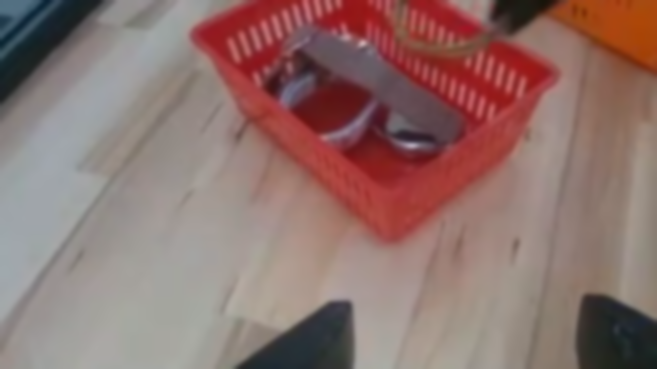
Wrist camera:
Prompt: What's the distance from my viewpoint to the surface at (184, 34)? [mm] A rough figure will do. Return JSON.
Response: {"result_mm": 439}

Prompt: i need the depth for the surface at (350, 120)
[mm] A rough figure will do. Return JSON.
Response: {"result_mm": 361}

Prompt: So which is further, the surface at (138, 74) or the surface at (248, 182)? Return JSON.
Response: {"result": "surface at (138, 74)"}

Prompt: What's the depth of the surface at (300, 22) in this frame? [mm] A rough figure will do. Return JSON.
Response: {"result_mm": 375}

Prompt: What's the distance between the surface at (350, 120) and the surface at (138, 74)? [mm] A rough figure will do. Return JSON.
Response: {"result_mm": 141}

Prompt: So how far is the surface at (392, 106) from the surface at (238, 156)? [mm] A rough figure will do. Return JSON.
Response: {"result_mm": 90}

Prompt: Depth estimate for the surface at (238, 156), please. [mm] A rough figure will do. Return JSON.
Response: {"result_mm": 361}

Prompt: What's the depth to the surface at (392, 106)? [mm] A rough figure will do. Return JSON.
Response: {"result_mm": 329}

